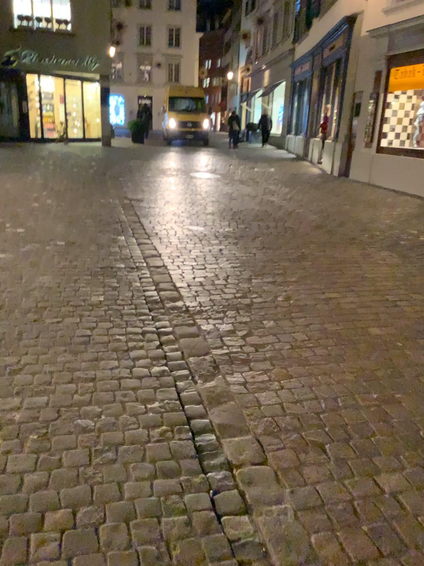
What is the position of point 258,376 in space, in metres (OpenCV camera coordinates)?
(0.25, 0.52, 2.45)

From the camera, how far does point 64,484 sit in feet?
5.40

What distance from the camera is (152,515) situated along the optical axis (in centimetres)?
156

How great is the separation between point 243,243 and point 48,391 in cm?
304

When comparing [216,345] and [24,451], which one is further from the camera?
[216,345]

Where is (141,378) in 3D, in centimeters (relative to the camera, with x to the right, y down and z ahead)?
(-35, 51, 236)

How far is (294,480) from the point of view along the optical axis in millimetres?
1761

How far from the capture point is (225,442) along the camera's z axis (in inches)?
76.5

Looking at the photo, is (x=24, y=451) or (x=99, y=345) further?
(x=99, y=345)

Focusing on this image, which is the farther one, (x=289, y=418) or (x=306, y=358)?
(x=306, y=358)

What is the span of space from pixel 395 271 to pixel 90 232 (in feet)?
9.91

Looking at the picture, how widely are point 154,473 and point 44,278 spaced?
223cm

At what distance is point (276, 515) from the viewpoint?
1.60 meters

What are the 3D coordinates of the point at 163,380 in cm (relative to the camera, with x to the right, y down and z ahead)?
(-24, 52, 236)

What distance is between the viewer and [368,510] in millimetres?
1634

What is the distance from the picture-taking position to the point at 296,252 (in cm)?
468

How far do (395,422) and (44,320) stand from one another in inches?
80.3

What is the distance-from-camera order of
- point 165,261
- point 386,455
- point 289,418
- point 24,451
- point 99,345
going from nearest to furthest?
1. point 24,451
2. point 386,455
3. point 289,418
4. point 99,345
5. point 165,261

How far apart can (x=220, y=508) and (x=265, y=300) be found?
1971 mm

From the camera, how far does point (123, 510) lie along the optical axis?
157 centimetres

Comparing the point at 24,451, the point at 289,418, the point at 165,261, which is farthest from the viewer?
the point at 165,261

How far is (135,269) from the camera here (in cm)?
393

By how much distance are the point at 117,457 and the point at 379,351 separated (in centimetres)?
168
